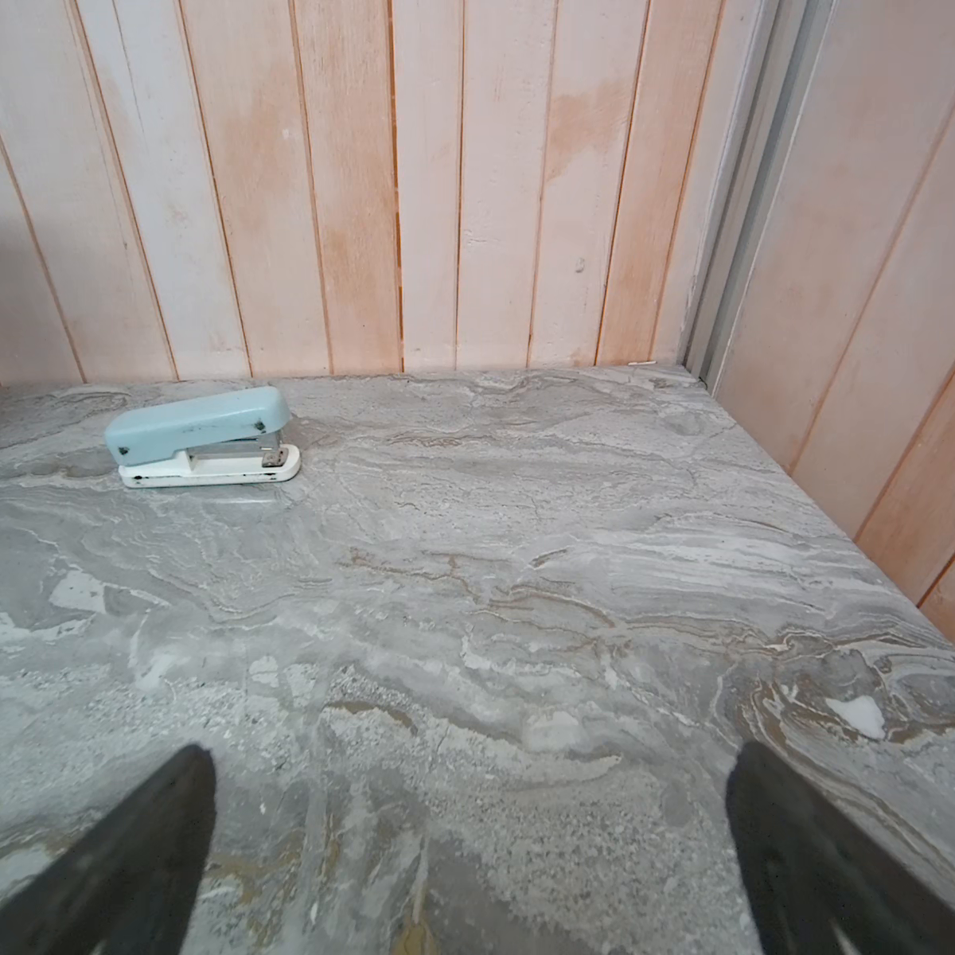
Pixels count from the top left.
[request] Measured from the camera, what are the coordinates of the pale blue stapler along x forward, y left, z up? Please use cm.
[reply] 31.4, 15.1, 1.5
